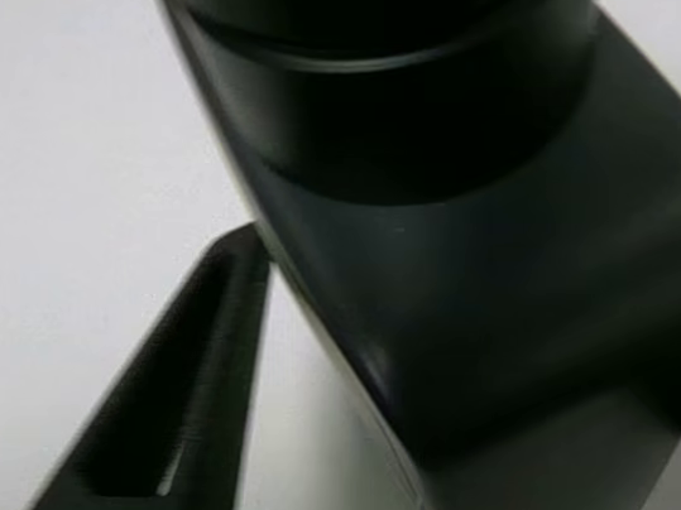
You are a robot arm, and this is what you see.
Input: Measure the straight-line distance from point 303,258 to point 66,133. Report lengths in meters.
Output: 0.171
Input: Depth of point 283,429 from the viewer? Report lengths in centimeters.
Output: 17.1
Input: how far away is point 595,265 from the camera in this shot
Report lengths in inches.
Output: 2.7
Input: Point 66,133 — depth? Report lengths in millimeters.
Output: 226
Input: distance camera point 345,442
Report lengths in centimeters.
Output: 16.8
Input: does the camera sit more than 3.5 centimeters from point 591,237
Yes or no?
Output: yes
